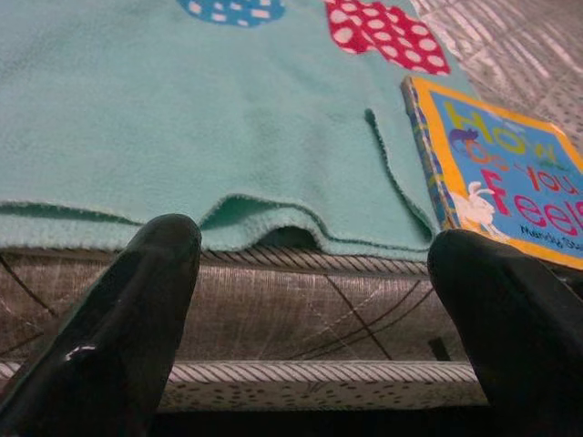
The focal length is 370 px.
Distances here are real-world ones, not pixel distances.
How far off is point (232,30) from point (395,148)? Reply in plain English.
My estimate is 17.5cm.
What's the camera depth reading for point (395,148)? Reply in plain English.
I'd say 25.9cm.
Point (281,97) vs point (424,352): how much deeper into the scene is the first? Reply in plain English.
I'd say 4.1cm.
